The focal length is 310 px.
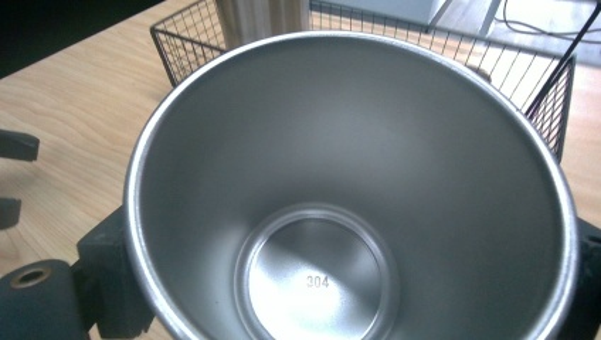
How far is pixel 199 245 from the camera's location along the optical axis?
3.46 inches

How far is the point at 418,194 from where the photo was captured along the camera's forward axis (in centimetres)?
10.0

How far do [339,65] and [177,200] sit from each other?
2.33 inches

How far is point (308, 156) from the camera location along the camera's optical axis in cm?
11.0

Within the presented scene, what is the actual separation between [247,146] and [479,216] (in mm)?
70

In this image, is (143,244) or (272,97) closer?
(143,244)

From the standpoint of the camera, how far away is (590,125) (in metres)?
0.309

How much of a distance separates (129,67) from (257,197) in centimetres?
41.5

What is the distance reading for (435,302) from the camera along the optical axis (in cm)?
9.0

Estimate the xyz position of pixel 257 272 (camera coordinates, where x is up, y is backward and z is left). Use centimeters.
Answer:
(-3.9, -11.5, 1.6)

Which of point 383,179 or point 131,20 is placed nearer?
point 383,179

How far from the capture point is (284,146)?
10.5cm

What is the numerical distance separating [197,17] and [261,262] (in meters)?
0.531

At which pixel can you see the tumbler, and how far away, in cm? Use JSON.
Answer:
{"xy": [262, 17], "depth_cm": 26.1}

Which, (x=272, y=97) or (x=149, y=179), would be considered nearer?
(x=149, y=179)

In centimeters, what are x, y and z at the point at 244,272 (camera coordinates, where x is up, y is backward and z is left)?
(-3.7, -11.1, 2.0)

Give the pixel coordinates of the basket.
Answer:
[192,36]

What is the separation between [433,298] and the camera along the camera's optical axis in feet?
0.301

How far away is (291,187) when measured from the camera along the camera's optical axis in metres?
0.119
